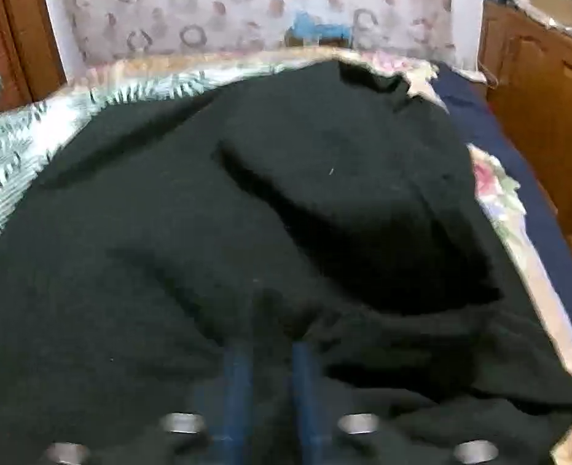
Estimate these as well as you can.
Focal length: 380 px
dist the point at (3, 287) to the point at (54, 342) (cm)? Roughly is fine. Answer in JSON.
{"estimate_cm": 5}
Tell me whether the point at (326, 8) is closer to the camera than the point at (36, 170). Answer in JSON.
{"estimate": false}
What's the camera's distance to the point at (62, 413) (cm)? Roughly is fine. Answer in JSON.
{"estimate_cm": 11}
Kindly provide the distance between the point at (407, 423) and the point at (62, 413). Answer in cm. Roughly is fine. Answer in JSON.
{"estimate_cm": 11}
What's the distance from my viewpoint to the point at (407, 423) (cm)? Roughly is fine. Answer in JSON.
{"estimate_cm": 10}
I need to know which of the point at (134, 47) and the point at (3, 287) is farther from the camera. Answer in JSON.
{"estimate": "point at (134, 47)"}
